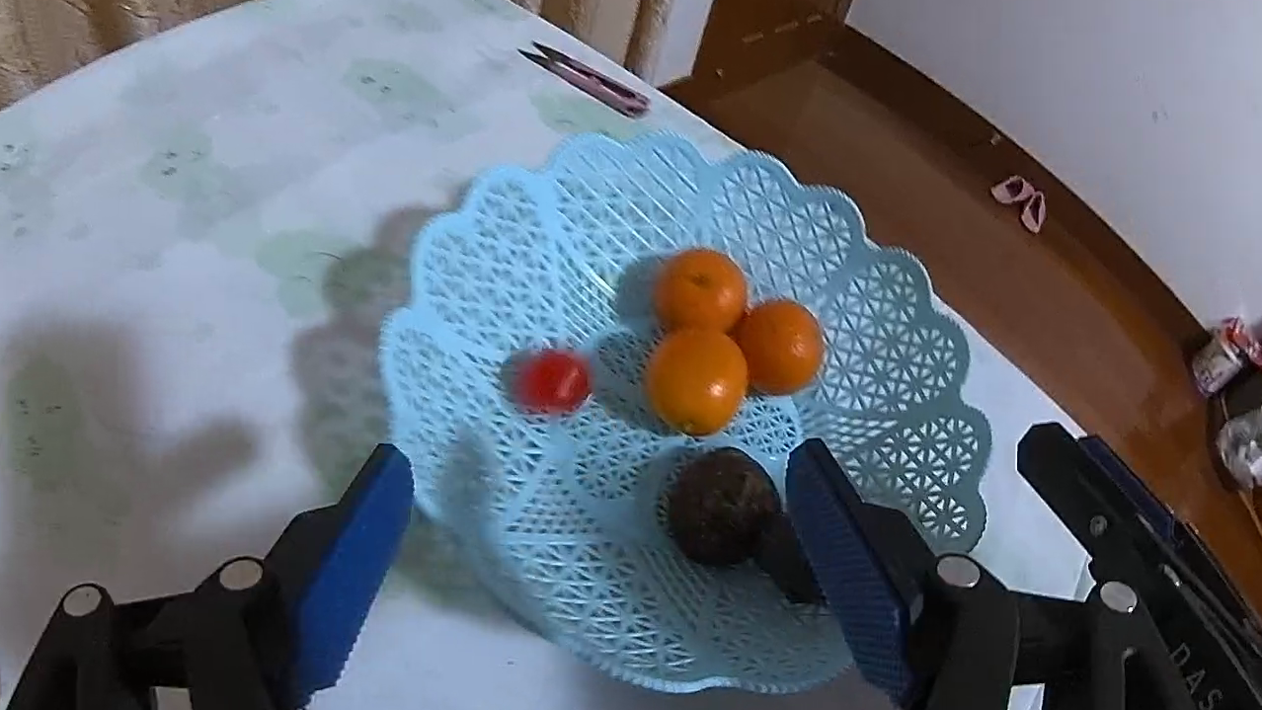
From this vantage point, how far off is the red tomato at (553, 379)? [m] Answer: 0.208 m
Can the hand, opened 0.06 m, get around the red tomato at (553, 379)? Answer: yes
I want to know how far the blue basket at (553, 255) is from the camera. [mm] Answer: 245 mm
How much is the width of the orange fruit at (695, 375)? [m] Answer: 0.036 m
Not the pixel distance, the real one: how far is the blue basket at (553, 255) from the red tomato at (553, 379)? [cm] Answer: 5.8 cm
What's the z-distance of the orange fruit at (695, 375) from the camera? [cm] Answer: 20.7 cm
